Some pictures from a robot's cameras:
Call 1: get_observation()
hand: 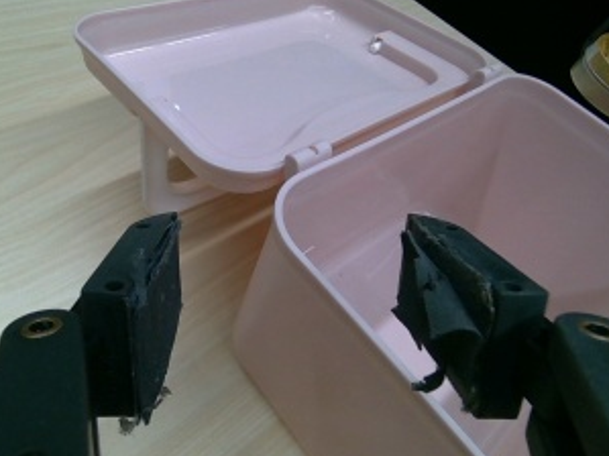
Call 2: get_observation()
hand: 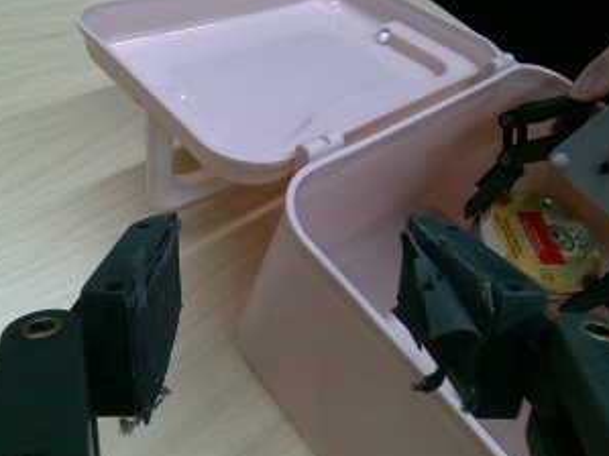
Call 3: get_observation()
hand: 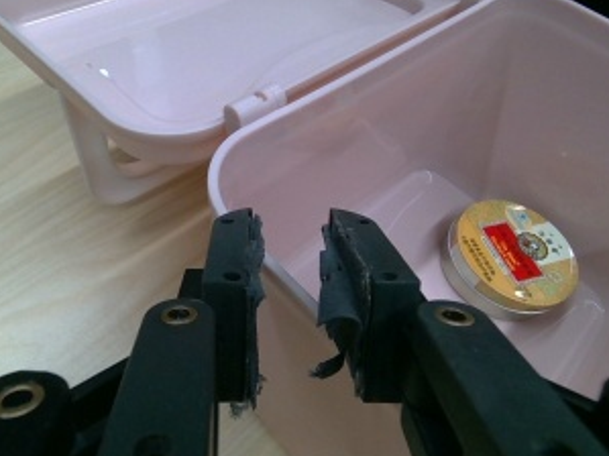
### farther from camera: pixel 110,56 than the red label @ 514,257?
No

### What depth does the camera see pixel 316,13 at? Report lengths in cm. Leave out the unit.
24.8

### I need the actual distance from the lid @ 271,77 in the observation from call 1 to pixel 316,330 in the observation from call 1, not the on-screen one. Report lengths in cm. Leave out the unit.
17.1

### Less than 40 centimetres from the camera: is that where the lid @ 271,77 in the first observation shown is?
Yes

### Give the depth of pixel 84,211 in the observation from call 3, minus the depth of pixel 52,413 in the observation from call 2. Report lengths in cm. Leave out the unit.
20.0

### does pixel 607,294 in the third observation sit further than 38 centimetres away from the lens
No

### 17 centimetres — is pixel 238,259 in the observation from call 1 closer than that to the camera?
No

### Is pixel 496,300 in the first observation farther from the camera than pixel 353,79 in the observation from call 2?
No

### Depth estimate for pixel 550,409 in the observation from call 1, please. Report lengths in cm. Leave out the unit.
7.2

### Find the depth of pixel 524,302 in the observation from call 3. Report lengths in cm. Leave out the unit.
24.5

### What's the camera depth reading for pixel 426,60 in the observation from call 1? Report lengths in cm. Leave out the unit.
30.3

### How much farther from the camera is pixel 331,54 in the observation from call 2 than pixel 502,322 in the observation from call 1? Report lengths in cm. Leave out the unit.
21.8

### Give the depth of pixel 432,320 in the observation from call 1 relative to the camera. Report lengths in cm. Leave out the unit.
8.6

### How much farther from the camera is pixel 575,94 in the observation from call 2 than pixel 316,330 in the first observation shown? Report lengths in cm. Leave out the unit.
7.1

